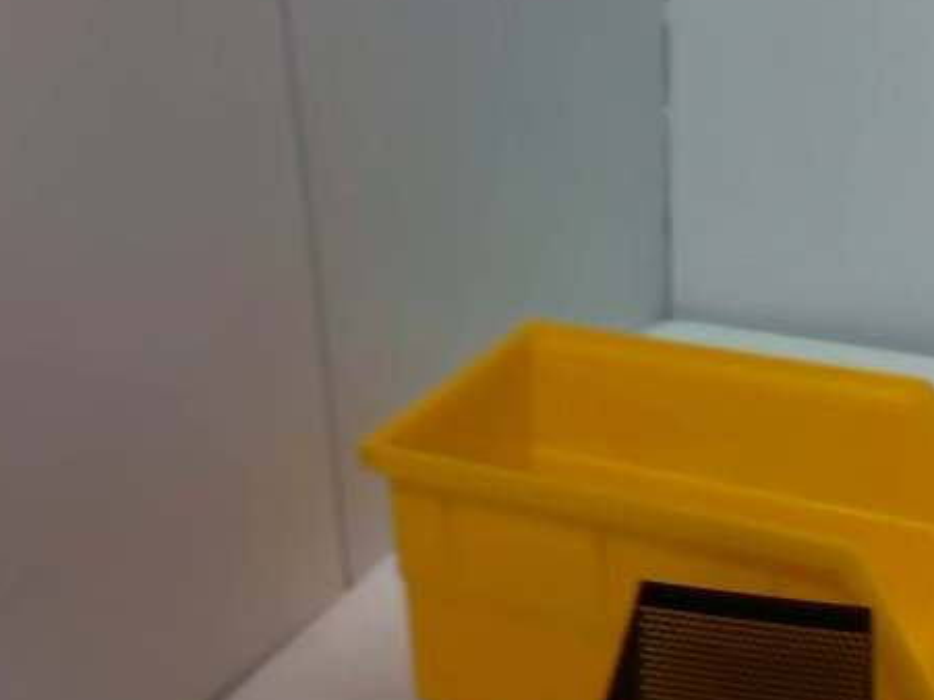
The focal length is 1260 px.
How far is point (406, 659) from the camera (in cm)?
53.7
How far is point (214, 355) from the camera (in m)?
0.49
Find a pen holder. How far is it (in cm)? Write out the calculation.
Pixel: (752, 682)
Endpoints: (614, 673), (872, 673)
Apparent size = 872 - 614 = 258 px
Actual size ≈ 7.9 cm
Depth = focal length · actual size / apparent size = 1260 · 7.9 / 258 = 38.6 cm
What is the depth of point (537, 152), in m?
0.71
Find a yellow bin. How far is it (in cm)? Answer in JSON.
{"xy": [690, 558], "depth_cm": 41.8}
